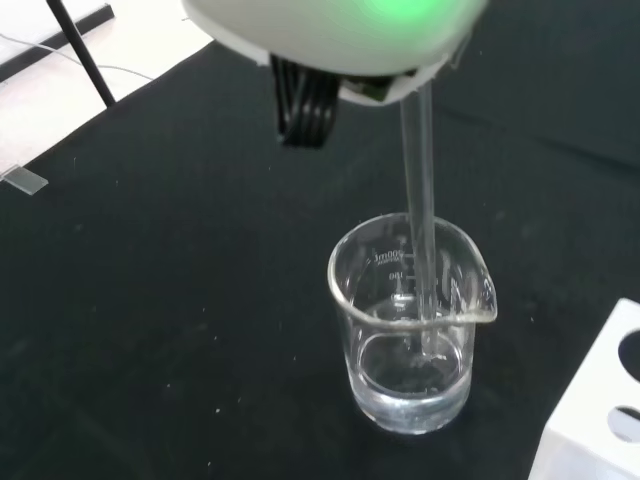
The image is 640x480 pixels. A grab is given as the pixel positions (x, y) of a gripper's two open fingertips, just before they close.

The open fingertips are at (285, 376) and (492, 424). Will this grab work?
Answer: No

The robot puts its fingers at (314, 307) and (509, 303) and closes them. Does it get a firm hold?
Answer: Yes

